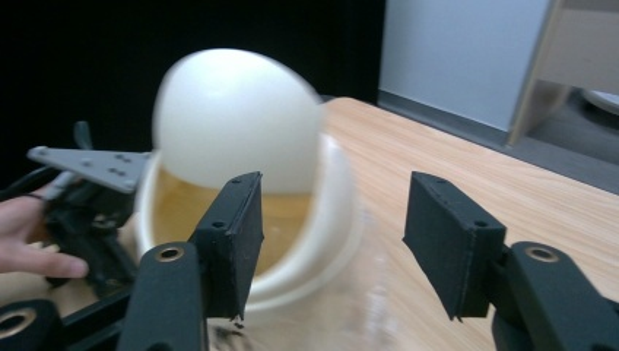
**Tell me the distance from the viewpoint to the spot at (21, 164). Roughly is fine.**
about 41in

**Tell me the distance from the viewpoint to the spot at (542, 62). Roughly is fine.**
about 49in

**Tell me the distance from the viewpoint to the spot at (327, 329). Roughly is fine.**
about 7in

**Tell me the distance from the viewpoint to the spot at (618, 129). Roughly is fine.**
about 59in

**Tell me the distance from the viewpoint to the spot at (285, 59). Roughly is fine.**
about 60in

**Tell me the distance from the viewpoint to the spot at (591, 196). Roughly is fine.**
about 15in

